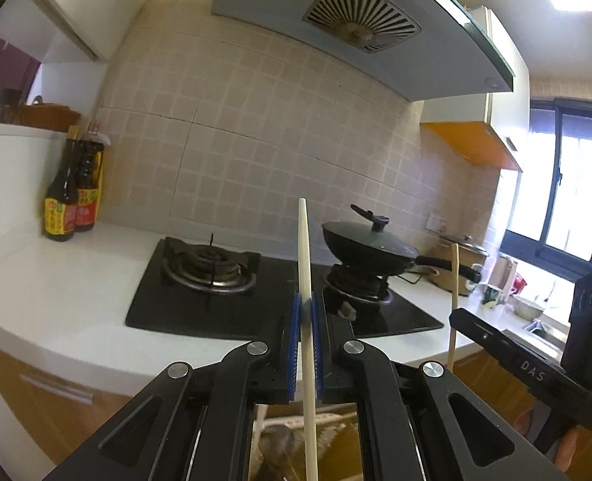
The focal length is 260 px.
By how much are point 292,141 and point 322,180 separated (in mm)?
178

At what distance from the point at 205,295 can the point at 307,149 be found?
601 mm

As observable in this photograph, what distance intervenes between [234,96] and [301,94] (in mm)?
228

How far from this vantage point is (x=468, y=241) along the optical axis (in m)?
0.989

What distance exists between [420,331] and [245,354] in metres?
0.586

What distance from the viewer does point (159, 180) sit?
69.3 cm

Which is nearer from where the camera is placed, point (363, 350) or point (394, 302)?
point (363, 350)

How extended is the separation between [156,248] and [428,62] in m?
0.984

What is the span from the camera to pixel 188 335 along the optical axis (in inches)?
12.95

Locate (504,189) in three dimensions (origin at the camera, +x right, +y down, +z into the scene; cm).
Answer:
(118.3, -28.9, 106.4)

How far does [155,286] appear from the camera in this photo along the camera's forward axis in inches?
16.38

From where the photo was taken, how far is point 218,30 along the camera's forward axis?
59.2 centimetres

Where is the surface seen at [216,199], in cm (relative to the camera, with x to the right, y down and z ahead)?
(-25.5, -12.8, 77.6)

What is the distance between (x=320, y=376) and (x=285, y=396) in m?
0.013

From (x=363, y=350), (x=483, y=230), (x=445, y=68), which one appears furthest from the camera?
(x=483, y=230)

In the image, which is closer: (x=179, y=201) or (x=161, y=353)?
(x=161, y=353)

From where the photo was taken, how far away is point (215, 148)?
728 mm

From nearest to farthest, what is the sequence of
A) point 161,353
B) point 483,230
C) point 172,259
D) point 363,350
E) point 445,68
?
1. point 363,350
2. point 161,353
3. point 172,259
4. point 445,68
5. point 483,230

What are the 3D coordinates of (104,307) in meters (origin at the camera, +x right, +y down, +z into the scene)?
(-0.298, 0.105, 0.302)

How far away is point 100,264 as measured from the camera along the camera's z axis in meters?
0.412

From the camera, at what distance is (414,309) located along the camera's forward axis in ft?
2.177

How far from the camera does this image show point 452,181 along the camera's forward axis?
1.140 metres
